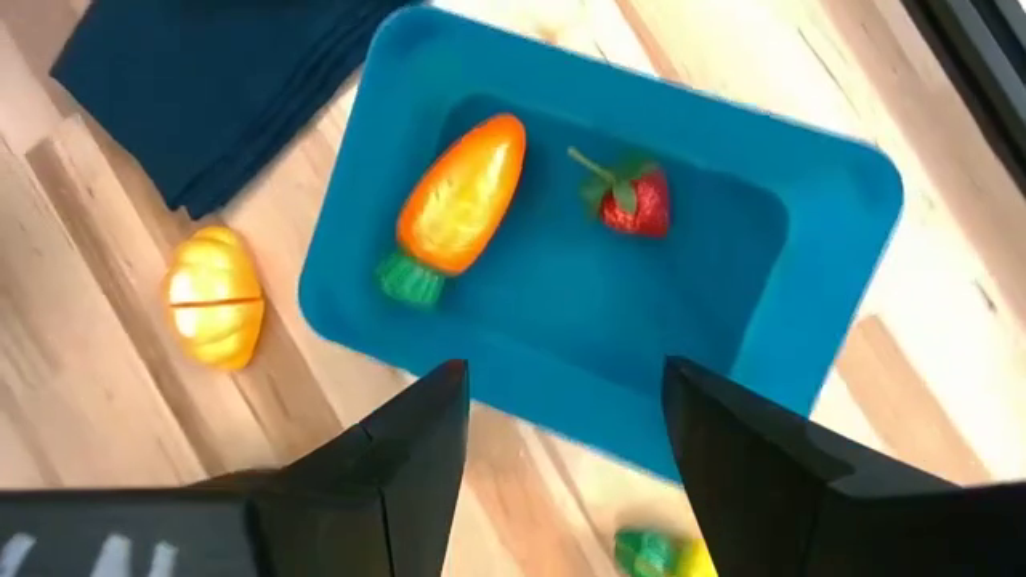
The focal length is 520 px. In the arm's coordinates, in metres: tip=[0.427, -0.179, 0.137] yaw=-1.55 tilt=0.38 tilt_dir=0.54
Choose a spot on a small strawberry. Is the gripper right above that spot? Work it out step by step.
Small strawberry: at (634, 204)
Spot straight below the gripper: (603, 320)
Gap right in the picture ≈ 0.013 m
Gap up in the picture ≈ 0.049 m
Picture right, in the arm's axes = (cos(yaw), sin(yaw)) = (cos(-1.55), sin(-1.55)) = (0.021, -1.000)
Picture up, in the arm's axes = (-sin(yaw), cos(yaw)) = (1.000, 0.021)
Move = gap right × picture right + gap up × picture up = 0.013 × (0.021, -1.000) + 0.049 × (1.000, 0.021) = (0.049, -0.012) m
Target = tip + move = (0.427, -0.179) + (0.049, -0.012) = (0.476, -0.191) m
Distance to move = √(0.049² + (-0.012)²) = 0.050 m
Lined up (within 0.02 m)? 0.050 ≥ 0.02, so no
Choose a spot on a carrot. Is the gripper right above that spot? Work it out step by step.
Carrot: at (457, 197)
Spot straight below the gripper: (603, 320)
Gap right in the picture ≈ -0.056 m
Gap up in the picture ≈ 0.051 m
Picture right, in the arm's axes = (cos(yaw), sin(yaw)) = (cos(-1.55), sin(-1.55)) = (0.021, -1.000)
Picture up, in the arm's axes = (-sin(yaw), cos(yaw)) = (1.000, 0.021)
Move = gap right × picture right + gap up × picture up = -0.056 × (0.021, -1.000) + 0.051 × (1.000, 0.021) = (0.050, 0.057) m
Target = tip + move = (0.427, -0.179) + (0.050, 0.057) = (0.477, -0.122) m
Distance to move = √(0.050² + 0.057²) = 0.076 m
Lined up (within 0.02 m)? 0.076 ≥ 0.02, so no
